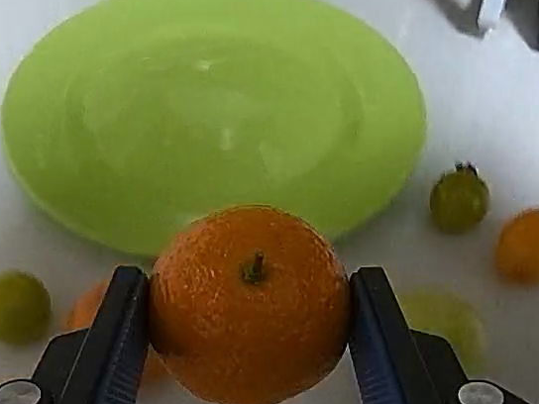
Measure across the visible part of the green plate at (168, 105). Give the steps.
True span ≈ 21.6 cm
Edge pixels: (2, 135), (420, 94)
Span in the image = √((420 − 2)² + (135 − 94)²) = 420 px
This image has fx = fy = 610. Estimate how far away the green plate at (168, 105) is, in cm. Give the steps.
Depth = focal length × true span ÷ span in the image = 610 × 21.6 ÷ 420 = 31.4 cm
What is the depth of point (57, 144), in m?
0.287
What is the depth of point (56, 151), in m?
0.281
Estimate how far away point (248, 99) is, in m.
0.331
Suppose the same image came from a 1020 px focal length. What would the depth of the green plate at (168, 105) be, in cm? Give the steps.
Depth = focal length × true span ÷ span in the image = 1020 × 21.6 ÷ 420 = 52.5 cm
